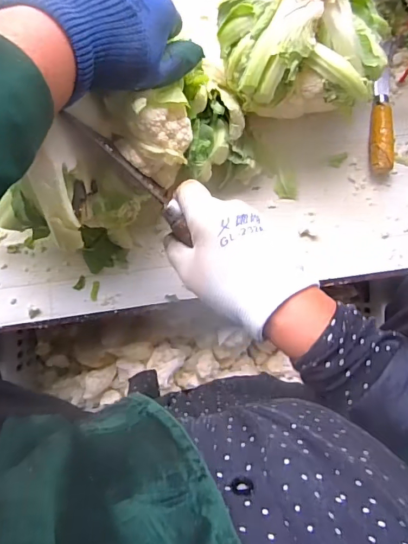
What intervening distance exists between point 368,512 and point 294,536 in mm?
39

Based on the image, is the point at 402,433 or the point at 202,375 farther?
the point at 202,375

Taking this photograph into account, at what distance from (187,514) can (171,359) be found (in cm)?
36.9

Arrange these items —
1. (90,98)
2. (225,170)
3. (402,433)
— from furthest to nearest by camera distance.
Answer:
(225,170) → (90,98) → (402,433)

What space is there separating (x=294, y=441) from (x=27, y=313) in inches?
13.46

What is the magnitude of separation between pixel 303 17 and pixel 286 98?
7.6cm

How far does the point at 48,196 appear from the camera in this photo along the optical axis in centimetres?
35.1

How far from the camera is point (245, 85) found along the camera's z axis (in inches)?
16.22

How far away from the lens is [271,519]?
22.8 cm

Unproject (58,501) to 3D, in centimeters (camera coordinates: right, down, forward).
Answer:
(-7.1, 11.1, 23.0)

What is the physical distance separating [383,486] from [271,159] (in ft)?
1.21

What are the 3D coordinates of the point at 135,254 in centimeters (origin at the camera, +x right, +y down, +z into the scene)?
(-7.8, -2.3, 50.7)

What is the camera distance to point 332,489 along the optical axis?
0.781 ft

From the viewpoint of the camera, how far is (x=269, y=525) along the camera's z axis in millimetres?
225

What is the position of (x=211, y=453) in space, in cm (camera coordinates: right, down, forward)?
(0.6, 10.9, 27.7)

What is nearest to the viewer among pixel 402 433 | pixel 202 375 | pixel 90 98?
pixel 402 433

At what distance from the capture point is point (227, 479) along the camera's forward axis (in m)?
0.26

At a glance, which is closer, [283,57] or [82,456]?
[82,456]

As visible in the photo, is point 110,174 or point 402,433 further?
point 110,174

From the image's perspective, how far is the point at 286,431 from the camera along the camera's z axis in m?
0.28

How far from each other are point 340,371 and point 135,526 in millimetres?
175

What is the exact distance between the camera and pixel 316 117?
0.51 metres

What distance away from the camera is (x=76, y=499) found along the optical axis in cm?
23.1
